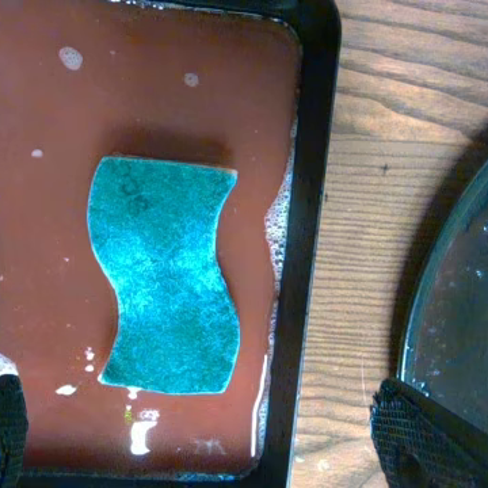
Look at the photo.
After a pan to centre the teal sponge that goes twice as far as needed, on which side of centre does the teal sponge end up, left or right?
right
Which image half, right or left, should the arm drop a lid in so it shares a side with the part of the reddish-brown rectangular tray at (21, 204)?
left
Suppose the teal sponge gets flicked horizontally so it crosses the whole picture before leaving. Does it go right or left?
right
